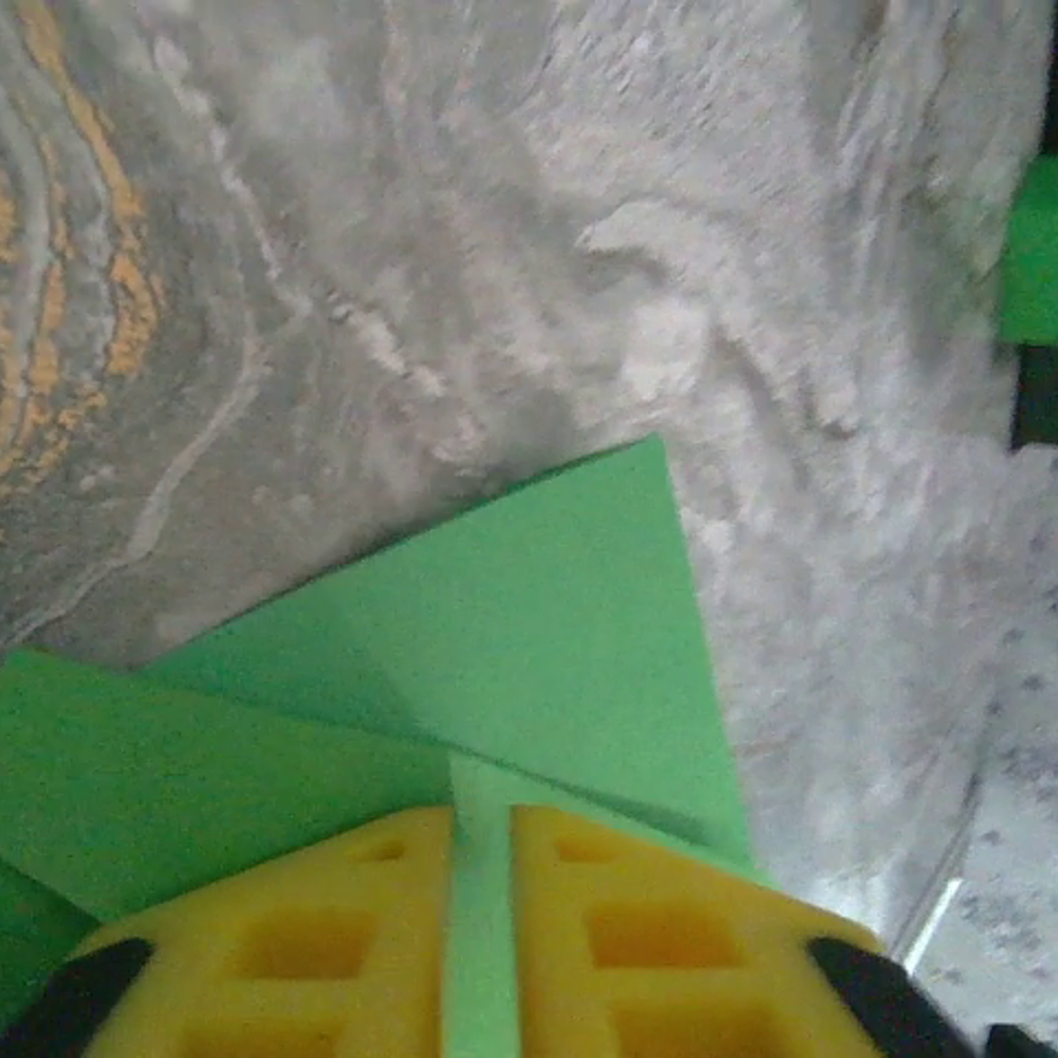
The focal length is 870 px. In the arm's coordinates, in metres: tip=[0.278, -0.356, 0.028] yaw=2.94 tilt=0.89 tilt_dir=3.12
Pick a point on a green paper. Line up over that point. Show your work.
Green paper: pixel (128, 792)
Spot straight below the gripper: (470, 852)
Error right in the image ~ -0.033 m
Error up in the image ~ 0.022 m
Image right, in the arm's axes = (cos(yaw), sin(yaw)) = (cos(2.94), sin(2.94)) = (-0.980, 0.200)
Image up, in the arm's axes = (-sin(yaw), cos(yaw)) = (-0.200, -0.980)
Move = error right * image right + error up * image up = -0.033 * (-0.980, 0.200) + 0.022 * (-0.200, -0.980) = (0.028, -0.028) m
Goal = tip + move = (0.278, -0.356) + (0.028, -0.028) = (0.306, -0.384) m
Length of the move = sqrt(0.028**2 + (-0.028)**2) = 0.040 m
Lined up before moving (within 0.02 m)? 0.040 >= 0.02, so no
